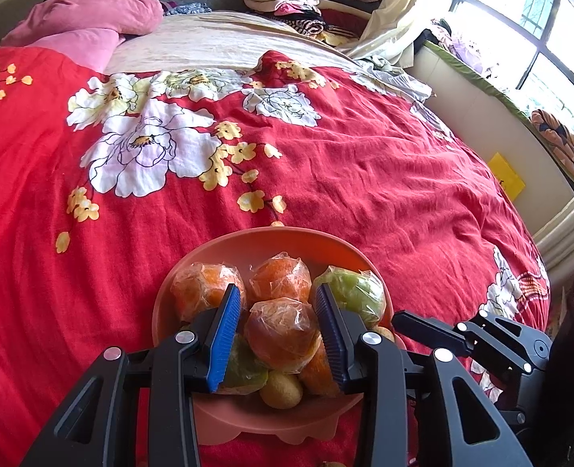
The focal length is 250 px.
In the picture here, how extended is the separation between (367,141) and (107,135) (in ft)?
0.971

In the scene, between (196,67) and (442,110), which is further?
(442,110)

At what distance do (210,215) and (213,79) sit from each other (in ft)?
0.936

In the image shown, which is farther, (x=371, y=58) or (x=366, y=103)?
(x=371, y=58)

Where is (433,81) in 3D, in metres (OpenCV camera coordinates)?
(1.059, -1.074, 1.277)

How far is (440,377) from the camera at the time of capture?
5.5 cm

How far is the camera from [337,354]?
0.076 m

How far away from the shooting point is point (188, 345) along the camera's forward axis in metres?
0.071

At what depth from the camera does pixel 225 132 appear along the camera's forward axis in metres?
0.227

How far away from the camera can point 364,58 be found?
122.4cm

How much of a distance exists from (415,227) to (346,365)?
194mm

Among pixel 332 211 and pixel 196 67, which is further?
pixel 196 67

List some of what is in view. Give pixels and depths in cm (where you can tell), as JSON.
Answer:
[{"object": "window ledge", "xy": [476, 80]}, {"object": "bedspread", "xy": [356, 168], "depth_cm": 24.3}, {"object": "pink bowl", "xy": [260, 249], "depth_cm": 16.6}]

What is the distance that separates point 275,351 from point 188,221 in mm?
118

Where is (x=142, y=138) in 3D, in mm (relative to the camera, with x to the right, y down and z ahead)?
(-144, -97, 204)

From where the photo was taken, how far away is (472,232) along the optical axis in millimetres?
253

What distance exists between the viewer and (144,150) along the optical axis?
19.6 centimetres

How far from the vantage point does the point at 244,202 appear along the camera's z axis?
0.195 meters
